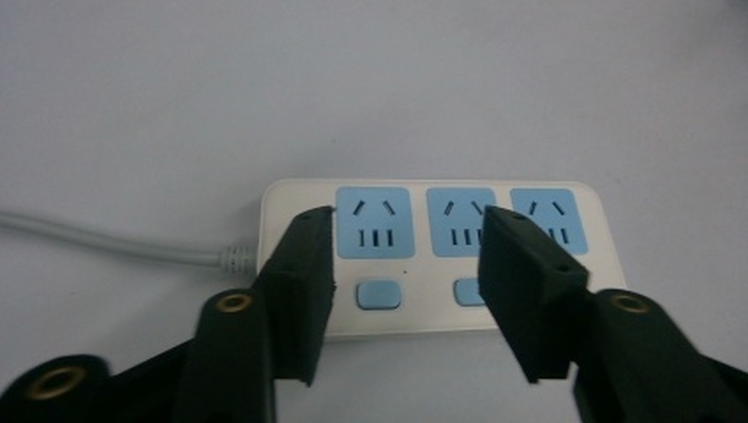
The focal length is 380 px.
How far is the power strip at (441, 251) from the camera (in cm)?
17.5
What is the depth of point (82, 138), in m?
0.206
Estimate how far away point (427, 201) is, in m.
0.180
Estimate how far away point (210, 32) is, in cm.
24.2
